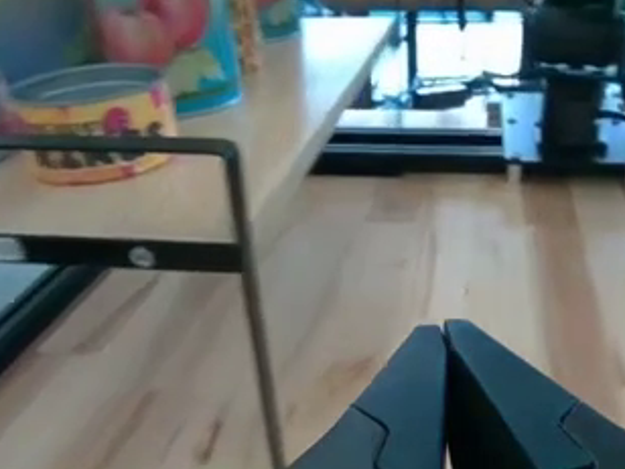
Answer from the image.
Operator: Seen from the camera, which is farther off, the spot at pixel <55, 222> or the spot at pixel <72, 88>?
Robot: spot at pixel <72, 88>
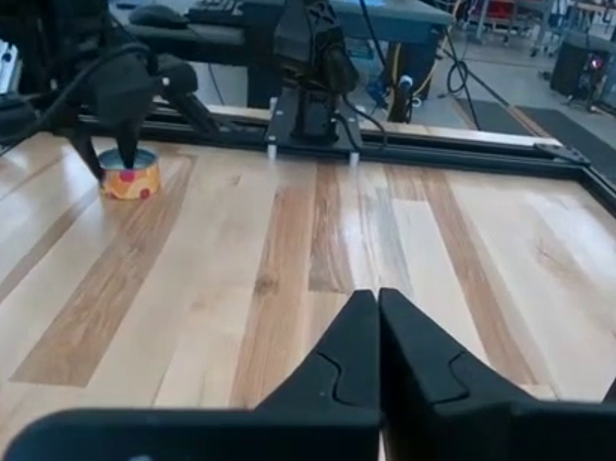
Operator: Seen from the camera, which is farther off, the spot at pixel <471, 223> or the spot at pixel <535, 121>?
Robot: spot at pixel <535, 121>
